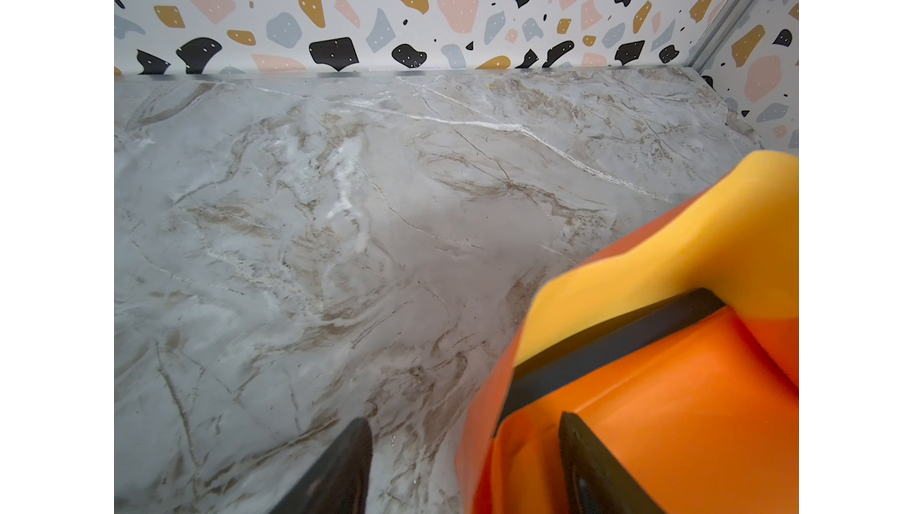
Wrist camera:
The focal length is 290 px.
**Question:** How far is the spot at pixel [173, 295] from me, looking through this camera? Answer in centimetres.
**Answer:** around 22.5 cm

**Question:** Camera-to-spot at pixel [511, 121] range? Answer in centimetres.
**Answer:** around 38.4 cm

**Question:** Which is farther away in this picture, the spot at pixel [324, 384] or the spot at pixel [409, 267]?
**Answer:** the spot at pixel [409, 267]

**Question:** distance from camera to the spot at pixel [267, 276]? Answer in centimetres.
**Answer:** around 24.1 cm

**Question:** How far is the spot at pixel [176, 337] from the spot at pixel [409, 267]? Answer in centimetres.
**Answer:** around 17.1 cm

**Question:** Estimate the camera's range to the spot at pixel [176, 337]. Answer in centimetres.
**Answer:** around 21.1 cm

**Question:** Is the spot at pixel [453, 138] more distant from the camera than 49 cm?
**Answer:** nope

